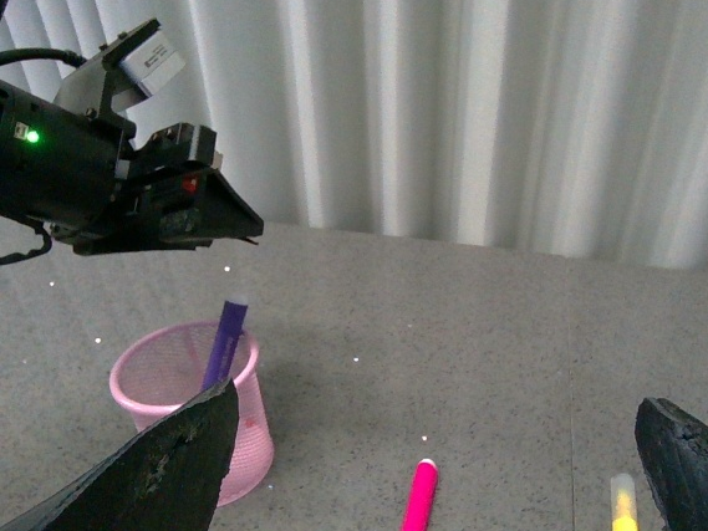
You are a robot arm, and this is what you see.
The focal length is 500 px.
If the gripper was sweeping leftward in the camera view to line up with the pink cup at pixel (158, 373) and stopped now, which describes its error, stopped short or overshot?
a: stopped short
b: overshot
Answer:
a
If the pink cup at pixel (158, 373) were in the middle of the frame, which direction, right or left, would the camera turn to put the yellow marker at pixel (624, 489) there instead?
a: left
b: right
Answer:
b
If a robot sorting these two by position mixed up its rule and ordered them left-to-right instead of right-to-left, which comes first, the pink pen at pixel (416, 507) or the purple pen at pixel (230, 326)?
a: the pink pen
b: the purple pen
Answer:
b
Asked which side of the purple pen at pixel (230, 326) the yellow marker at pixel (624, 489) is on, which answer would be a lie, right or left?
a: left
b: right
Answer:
a
